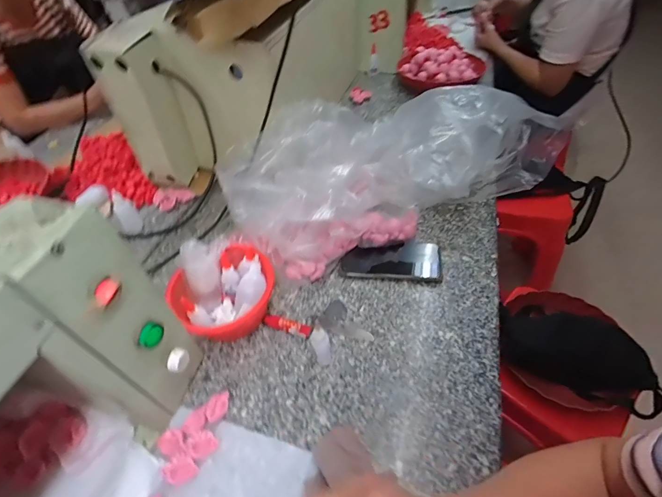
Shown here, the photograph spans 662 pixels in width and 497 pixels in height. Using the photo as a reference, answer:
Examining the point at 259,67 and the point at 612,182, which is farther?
the point at 612,182

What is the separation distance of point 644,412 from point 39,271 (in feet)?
2.899

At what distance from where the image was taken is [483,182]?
71.3cm

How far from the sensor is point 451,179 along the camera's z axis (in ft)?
1.953

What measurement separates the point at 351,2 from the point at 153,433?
1.112 metres

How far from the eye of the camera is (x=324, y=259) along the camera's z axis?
1.946ft

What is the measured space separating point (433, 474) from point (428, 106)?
1.830 ft

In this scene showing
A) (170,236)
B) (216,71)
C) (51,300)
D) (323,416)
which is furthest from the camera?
(170,236)

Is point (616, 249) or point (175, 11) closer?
point (175, 11)

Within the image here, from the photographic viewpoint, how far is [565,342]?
66.9 centimetres

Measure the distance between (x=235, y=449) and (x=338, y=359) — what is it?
16.6cm

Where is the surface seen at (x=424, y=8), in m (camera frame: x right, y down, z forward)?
(0.379, -0.978, 1.442)

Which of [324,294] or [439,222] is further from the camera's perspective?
[439,222]

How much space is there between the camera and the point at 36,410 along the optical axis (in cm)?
41.1

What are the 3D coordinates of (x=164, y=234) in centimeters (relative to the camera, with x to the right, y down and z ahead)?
(-32.1, -2.6, 68.3)

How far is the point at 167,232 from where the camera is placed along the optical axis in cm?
68.6

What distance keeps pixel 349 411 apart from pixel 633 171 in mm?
1115

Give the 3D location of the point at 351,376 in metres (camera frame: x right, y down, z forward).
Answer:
(0.026, 0.170, 0.474)

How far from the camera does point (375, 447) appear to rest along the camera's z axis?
0.415 meters

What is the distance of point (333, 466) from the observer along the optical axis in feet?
1.284

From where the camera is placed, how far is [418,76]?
1.009 meters

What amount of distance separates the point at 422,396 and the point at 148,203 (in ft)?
2.102

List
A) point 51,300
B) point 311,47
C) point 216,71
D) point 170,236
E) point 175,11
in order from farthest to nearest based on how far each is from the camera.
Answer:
1. point 311,47
2. point 170,236
3. point 216,71
4. point 175,11
5. point 51,300
